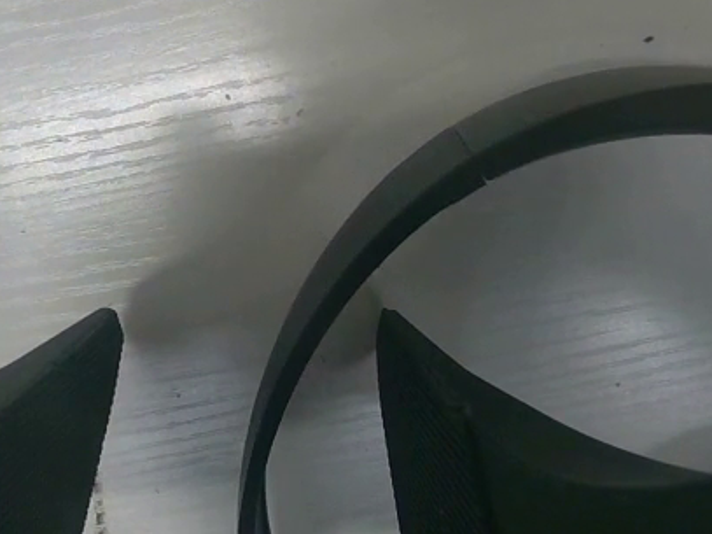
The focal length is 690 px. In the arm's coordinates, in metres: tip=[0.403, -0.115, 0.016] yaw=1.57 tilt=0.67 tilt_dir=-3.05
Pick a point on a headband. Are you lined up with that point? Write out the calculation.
Headband: pixel (446, 161)
Where the gripper would land if it went straight down: (245, 316)
Gap right in the picture ≈ 0.039 m
Gap up in the picture ≈ 0.037 m
Picture right, in the arm's axes = (cos(yaw), sin(yaw)) = (cos(1.57), sin(1.57)) = (0.001, 1.000)
Picture up, in the arm's axes = (-sin(yaw), cos(yaw)) = (-1.000, 0.001)
Move = gap right * picture right + gap up * picture up = 0.039 * (0.001, 1.000) + 0.037 * (-1.000, 0.001) = (-0.037, 0.039) m
New position = tip + move = (0.403, -0.115) + (-0.037, 0.039) = (0.366, -0.076) m
Distance to move = sqrt((-0.037)^2 + 0.039^2) = 0.054 m
Lined up (within 0.02 m)? 0.054 >= 0.02, so no
